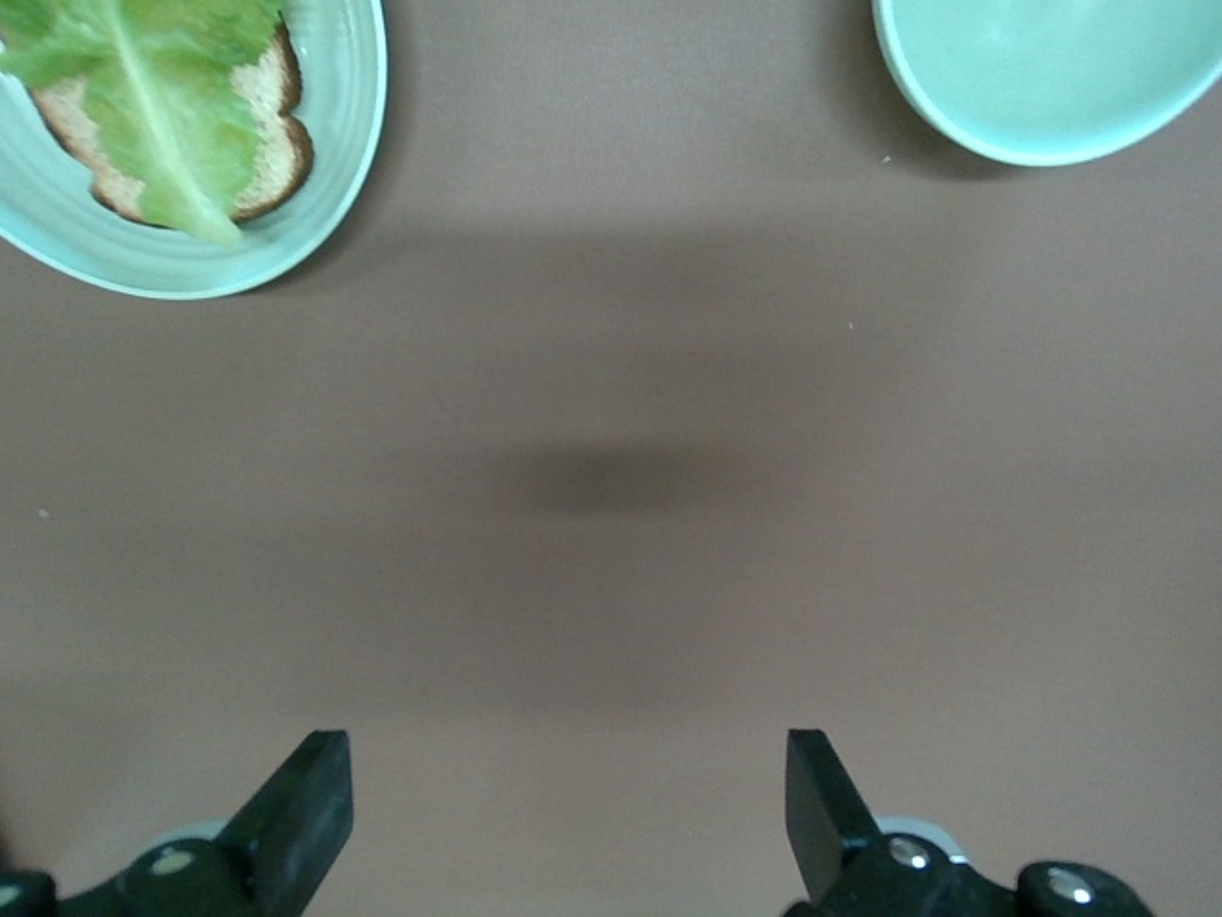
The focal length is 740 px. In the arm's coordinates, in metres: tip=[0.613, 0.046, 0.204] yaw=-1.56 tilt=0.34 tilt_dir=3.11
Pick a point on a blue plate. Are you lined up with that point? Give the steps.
Blue plate: at (52, 218)
Going straight down, the gripper lands at: (599, 414)
Error right in the picture ≈ -0.228 m
Error up in the picture ≈ 0.096 m
Picture right, in the arm's axes = (cos(yaw), sin(yaw)) = (cos(-1.56), sin(-1.56)) = (0.011, -1.000)
Picture up, in the arm's axes = (-sin(yaw), cos(yaw)) = (1.000, 0.011)
Move = error right × picture right + error up × picture up = -0.228 × (0.011, -1.000) + 0.096 × (1.000, 0.011) = (0.093, 0.229) m
Target = tip + move = (0.613, 0.046) + (0.093, 0.229) = (0.706, 0.275) m
Distance to move = √(0.093² + 0.229²) = 0.247 m
Lined up (within 0.02 m)? 0.247 ≥ 0.02, so no
